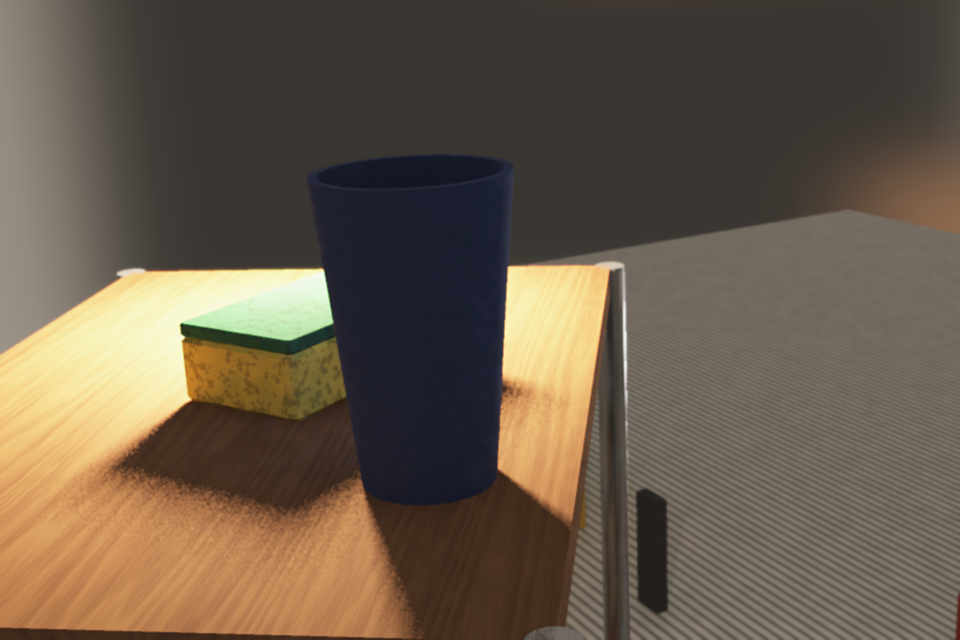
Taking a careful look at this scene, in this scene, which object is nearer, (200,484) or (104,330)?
(200,484)

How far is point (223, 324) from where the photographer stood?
0.515 m

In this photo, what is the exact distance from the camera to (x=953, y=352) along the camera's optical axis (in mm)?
4487

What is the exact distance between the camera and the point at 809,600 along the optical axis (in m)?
2.877

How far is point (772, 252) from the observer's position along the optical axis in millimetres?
6008

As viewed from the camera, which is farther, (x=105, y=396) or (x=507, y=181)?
(x=105, y=396)

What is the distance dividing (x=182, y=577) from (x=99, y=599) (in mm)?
24

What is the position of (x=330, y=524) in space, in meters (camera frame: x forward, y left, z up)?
(0.409, 0.048, -0.065)

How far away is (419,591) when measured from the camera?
1.194ft

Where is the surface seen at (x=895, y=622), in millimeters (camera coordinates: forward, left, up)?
(2769, -897, -653)

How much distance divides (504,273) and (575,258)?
224.10 inches

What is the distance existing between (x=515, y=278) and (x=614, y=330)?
0.066 m

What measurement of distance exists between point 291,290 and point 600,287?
0.183m

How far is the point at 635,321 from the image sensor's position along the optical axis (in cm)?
503.4

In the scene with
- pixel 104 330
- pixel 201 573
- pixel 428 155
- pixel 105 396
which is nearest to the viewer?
pixel 201 573

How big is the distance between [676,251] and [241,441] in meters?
5.740

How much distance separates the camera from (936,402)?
13.211 feet

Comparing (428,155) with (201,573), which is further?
(428,155)

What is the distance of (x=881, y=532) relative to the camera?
3.182 metres

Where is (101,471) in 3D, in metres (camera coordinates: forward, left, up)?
(0.461, 0.136, -0.055)

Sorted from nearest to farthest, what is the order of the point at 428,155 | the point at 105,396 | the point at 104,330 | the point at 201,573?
the point at 201,573 < the point at 428,155 < the point at 105,396 < the point at 104,330

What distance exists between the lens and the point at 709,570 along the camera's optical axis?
3035 mm

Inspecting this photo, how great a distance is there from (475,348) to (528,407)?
10.3 cm
